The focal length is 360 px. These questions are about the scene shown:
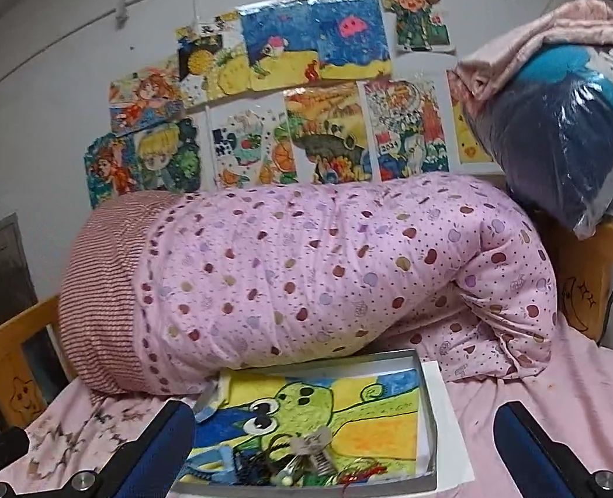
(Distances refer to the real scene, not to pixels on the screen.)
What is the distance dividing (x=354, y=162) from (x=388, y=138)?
0.492ft

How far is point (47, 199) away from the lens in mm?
1228

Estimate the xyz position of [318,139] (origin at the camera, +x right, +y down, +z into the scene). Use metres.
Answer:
(0.036, -0.373, 1.191)

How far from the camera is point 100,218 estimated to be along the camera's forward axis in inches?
29.39

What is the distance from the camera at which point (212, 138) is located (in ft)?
3.899

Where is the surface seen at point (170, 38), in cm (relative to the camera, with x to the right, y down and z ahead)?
(-52.3, -80.2, 111.7)

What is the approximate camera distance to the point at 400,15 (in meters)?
1.097

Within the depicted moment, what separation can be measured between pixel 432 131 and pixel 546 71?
770 mm

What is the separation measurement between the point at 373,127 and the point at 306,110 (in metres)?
0.234

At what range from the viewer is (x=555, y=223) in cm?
51.1

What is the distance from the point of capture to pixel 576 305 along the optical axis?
48.3 centimetres

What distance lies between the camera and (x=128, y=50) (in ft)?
3.686

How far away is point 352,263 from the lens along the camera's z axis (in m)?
0.493

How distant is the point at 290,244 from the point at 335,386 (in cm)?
23.5

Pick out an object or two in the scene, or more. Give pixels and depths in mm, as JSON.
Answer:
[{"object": "pink sheet", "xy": [556, 409], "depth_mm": 329}, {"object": "green frog drawing", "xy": [375, 414], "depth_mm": 443}, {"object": "white paper sheet", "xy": [453, 450], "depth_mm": 339}]

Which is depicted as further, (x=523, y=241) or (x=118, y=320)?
(x=118, y=320)

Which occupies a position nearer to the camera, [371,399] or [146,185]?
[371,399]

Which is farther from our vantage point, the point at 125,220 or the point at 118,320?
the point at 125,220
